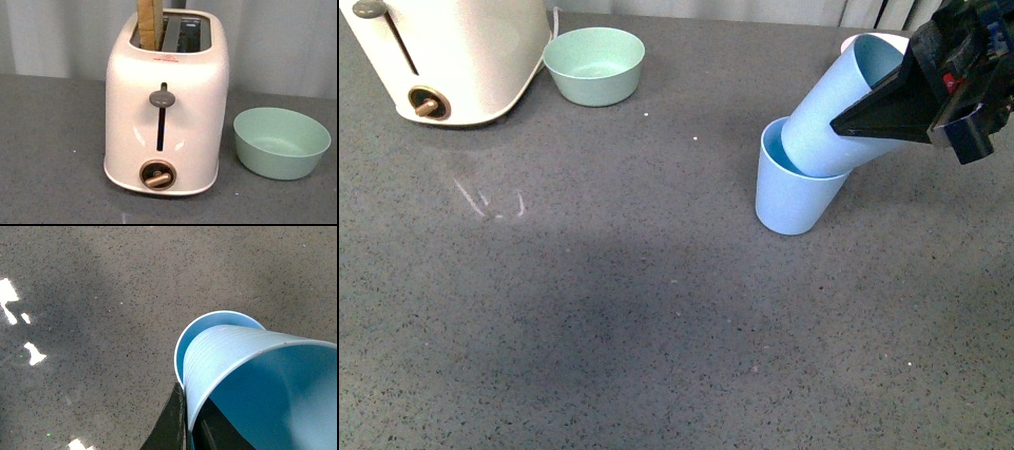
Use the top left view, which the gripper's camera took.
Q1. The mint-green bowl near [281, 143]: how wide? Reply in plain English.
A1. Side to side, the width of the mint-green bowl near [281, 143] is about 11 cm.

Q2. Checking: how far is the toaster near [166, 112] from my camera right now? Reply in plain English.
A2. The distance between the lens and the toaster near [166, 112] is 41 cm.

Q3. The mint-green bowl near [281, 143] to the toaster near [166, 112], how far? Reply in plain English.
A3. The distance separating the mint-green bowl near [281, 143] and the toaster near [166, 112] is roughly 25 cm.

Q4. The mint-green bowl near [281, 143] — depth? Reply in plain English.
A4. The mint-green bowl near [281, 143] sits 59 cm from the camera.

